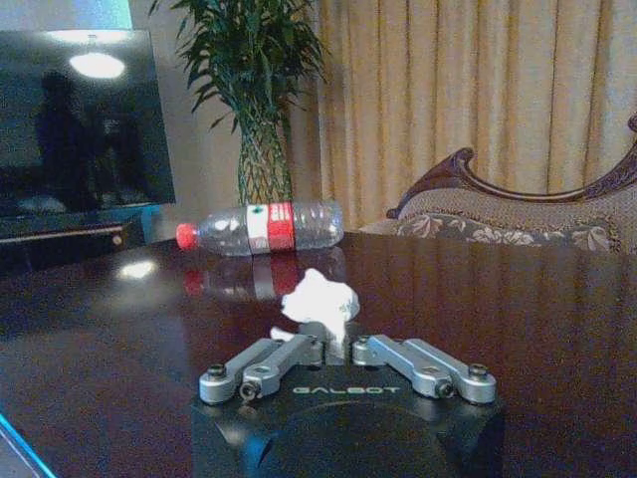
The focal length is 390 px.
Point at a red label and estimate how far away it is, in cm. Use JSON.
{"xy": [280, 218], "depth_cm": 47.6}
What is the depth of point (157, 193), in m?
2.26
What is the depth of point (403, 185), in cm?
234.3
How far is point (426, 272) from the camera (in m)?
0.37
